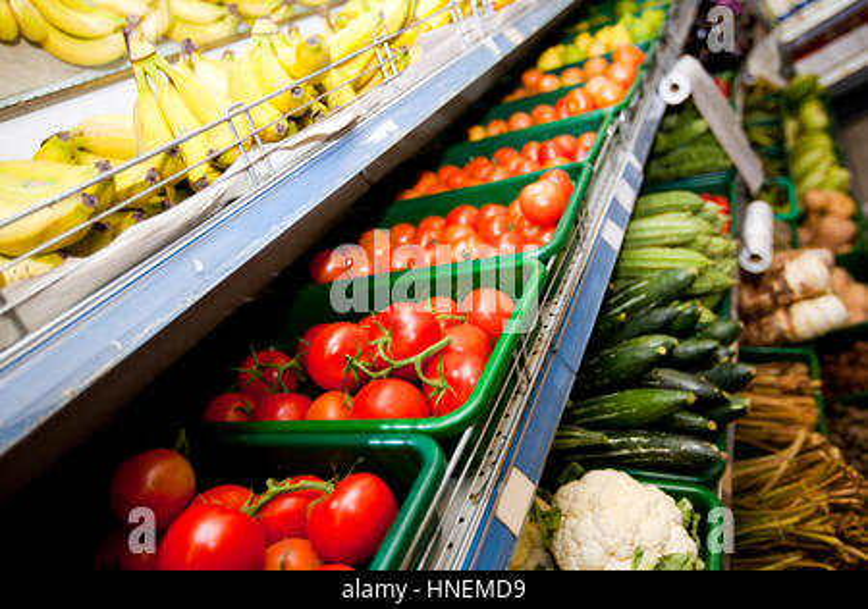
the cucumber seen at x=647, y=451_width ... 4.0 cm
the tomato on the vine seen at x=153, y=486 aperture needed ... 6.7 cm
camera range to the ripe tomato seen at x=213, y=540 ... 37.1 cm
